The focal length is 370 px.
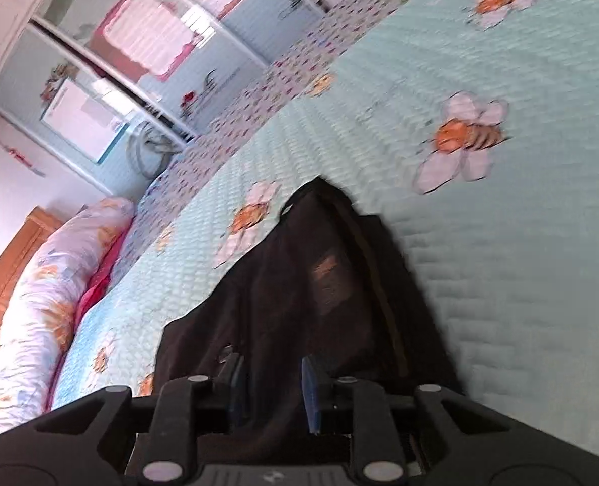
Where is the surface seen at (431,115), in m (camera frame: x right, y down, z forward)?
(0.149, -0.146, 0.389)

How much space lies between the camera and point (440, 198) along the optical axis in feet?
1.000

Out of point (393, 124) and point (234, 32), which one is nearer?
point (393, 124)

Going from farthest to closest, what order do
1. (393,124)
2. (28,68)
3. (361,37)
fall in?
(28,68), (361,37), (393,124)

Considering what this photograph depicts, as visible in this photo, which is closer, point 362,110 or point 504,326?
point 504,326

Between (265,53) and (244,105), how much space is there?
1118mm

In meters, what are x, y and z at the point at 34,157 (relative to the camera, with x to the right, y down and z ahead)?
(-1.818, -0.644, 2.095)

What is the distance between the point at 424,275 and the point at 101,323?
1.004m

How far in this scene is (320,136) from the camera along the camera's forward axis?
58.8 cm

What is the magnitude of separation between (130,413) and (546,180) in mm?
284

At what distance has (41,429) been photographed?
5.8 centimetres

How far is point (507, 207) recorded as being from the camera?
9.67 inches

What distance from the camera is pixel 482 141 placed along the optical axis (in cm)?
30.4

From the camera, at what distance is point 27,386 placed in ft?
2.708

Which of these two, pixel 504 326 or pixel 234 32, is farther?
pixel 234 32

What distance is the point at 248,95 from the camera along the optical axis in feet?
4.390

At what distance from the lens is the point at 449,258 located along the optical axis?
0.261 metres

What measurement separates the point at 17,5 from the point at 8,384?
2449mm

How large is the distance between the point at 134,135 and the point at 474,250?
8.354 ft

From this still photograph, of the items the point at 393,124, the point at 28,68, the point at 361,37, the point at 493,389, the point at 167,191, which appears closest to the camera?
the point at 493,389

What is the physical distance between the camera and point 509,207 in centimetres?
24.4

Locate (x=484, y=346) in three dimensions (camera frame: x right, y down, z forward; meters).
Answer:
(0.112, 0.060, 0.200)

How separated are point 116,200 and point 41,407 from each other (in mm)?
1089
